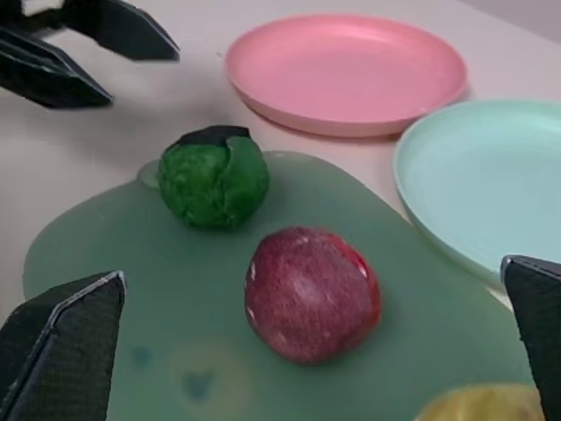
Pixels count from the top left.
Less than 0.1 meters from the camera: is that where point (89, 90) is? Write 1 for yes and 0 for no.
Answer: 0
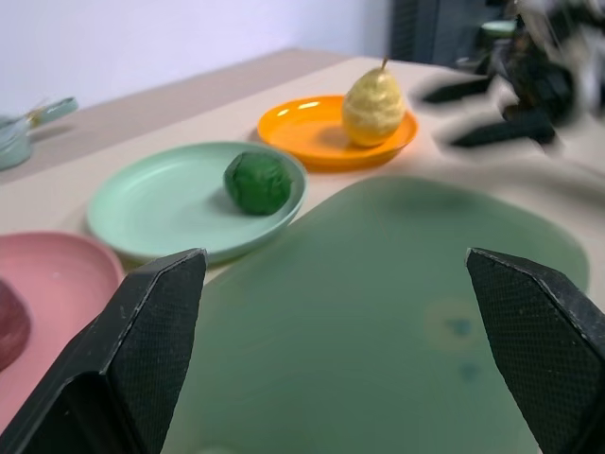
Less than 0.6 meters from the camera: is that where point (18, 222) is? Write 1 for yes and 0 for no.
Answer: 1
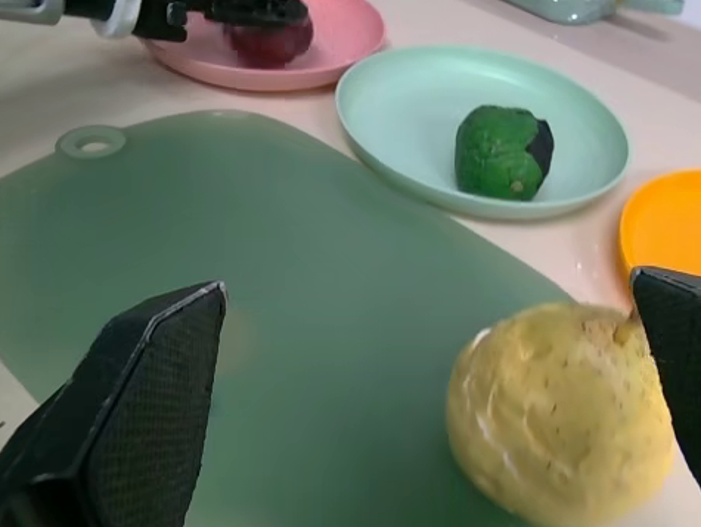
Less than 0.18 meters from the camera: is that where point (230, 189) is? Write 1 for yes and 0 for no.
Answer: 0
